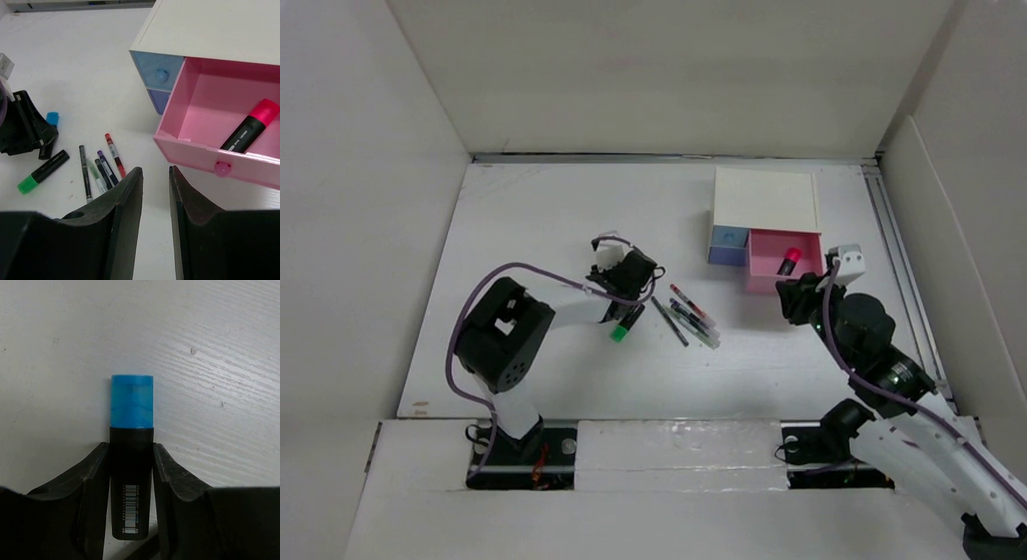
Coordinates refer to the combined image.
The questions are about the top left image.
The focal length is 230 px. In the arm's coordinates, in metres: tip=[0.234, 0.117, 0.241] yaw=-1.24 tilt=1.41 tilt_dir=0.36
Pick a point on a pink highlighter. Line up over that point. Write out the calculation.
Pink highlighter: pixel (249, 126)
Spot straight below the gripper: (195, 230)
Gap right in the image ≈ 0.087 m
Gap up in the image ≈ 0.099 m
Image right, in the arm's axes = (cos(yaw), sin(yaw)) = (cos(-1.24), sin(-1.24)) = (0.325, -0.946)
Image up, in the arm's axes = (-sin(yaw), cos(yaw)) = (0.946, 0.325)
Move = gap right · image right + gap up · image up = 0.087 · (0.325, -0.946) + 0.099 · (0.946, 0.325) = (0.122, -0.050) m
New position = tip + move = (0.234, 0.117) + (0.122, -0.050) = (0.356, 0.067) m
Distance to move = √(0.122² + (-0.050)²) = 0.132 m
Lined up to begin with (within 0.02 m)? 0.132 ≥ 0.02, so no
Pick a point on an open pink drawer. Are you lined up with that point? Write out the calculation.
Open pink drawer: pixel (233, 164)
Spot straight below the gripper: (195, 230)
Gap right in the image ≈ 0.057 m
Gap up in the image ≈ 0.041 m
Image right, in the arm's axes = (cos(yaw), sin(yaw)) = (cos(-1.24), sin(-1.24)) = (0.325, -0.946)
Image up, in the arm's axes = (-sin(yaw), cos(yaw)) = (0.946, 0.325)
Move = gap right · image right + gap up · image up = 0.057 · (0.325, -0.946) + 0.041 · (0.946, 0.325) = (0.057, -0.041) m
New position = tip + move = (0.234, 0.117) + (0.057, -0.041) = (0.291, 0.076) m
Distance to move = √(0.057² + (-0.041)²) = 0.070 m
Lined up (within 0.02 m)? 0.070 ≥ 0.02, so no
